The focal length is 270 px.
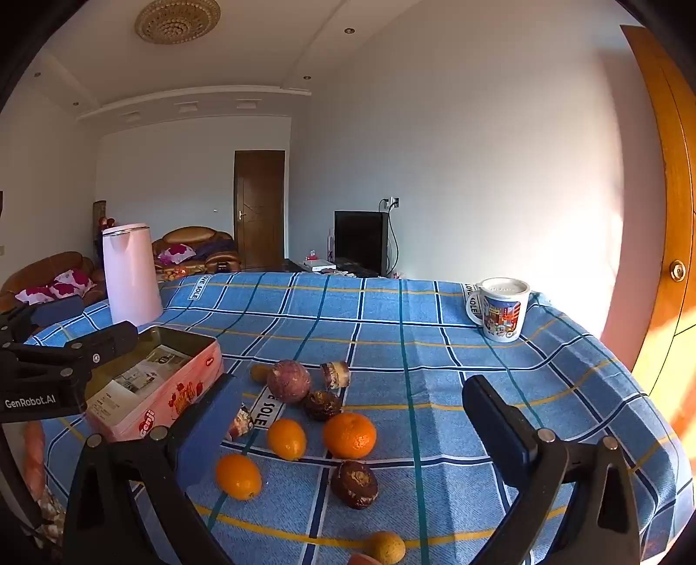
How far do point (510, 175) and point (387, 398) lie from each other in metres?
1.200

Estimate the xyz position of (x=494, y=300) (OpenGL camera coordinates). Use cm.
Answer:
(23.9, -0.1, -40.0)

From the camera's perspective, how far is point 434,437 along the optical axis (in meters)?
0.222

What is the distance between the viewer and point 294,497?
165 mm

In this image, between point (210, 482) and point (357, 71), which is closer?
point (210, 482)

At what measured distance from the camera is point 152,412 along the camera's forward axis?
0.638 ft

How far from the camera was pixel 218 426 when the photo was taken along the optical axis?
0.264 ft

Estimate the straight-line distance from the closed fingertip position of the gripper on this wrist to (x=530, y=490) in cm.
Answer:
9.8

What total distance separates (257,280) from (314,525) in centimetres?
51.8

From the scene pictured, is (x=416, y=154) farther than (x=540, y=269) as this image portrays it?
Yes

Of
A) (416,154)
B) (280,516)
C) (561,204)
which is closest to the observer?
(280,516)

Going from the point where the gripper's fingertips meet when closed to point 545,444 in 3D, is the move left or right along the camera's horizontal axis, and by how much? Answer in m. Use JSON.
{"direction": "right", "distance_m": 0.057}

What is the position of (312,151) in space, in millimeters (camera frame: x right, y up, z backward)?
(-498, 1921, -3078)

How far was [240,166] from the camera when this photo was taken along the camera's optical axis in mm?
3756

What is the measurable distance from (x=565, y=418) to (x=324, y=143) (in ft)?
10.745

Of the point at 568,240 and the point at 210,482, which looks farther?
the point at 568,240

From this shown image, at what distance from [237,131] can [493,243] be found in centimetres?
429.2

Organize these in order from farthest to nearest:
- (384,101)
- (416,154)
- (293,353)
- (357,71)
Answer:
(357,71) → (384,101) → (416,154) → (293,353)

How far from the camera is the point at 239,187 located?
386.6cm

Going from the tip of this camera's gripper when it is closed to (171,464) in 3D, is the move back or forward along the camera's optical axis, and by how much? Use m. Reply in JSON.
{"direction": "back", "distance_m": 0.077}

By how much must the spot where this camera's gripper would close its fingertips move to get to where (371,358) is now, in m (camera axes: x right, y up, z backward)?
(0.028, -0.048, -0.246)

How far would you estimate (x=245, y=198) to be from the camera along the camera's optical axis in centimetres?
397.4

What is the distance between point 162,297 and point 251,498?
0.598 metres

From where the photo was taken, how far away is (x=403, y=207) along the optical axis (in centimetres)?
173.3

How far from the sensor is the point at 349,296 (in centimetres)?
54.1

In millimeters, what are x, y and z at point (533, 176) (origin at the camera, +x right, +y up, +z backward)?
(797, 540, -877)

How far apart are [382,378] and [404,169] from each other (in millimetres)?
1683
